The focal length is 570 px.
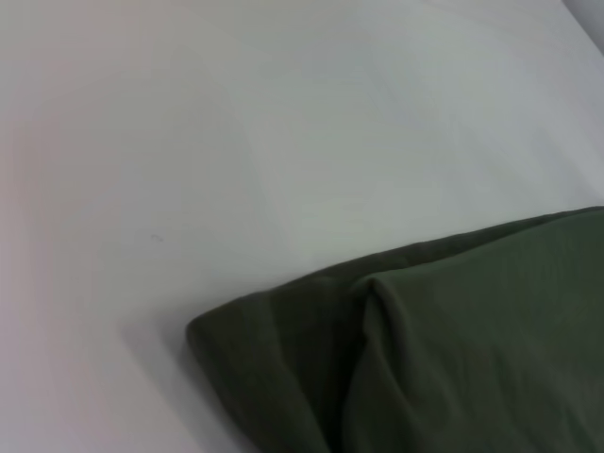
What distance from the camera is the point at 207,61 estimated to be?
0.992ft

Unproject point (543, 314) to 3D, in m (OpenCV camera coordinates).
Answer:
(0.144, 0.049, 0.338)

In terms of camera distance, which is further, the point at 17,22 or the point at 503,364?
the point at 503,364

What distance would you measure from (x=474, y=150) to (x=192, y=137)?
0.240m

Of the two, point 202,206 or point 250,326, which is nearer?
point 250,326

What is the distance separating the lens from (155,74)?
0.900 ft

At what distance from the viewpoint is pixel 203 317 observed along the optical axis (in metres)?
0.205

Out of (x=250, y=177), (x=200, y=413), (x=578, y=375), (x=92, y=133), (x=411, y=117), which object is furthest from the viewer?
(x=411, y=117)

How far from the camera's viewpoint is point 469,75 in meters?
0.507

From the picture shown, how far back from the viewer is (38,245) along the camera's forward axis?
193mm

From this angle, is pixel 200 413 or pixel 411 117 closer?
pixel 200 413

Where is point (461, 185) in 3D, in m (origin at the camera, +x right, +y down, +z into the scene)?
(0.110, -0.030, 0.384)

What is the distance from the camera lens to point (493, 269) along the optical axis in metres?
0.330

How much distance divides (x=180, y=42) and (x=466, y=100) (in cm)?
26.2

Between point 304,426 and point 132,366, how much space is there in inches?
2.45

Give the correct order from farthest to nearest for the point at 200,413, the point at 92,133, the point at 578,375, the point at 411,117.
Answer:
the point at 411,117
the point at 578,375
the point at 92,133
the point at 200,413

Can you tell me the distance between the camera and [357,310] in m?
0.239

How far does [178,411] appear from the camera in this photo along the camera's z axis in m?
0.191

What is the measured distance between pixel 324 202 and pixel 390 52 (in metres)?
0.201

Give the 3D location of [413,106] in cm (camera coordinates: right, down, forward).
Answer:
(8.4, -8.9, 41.1)

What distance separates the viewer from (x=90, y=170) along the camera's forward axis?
0.729 ft

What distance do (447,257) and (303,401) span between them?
144 millimetres

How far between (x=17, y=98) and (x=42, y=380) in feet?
0.368
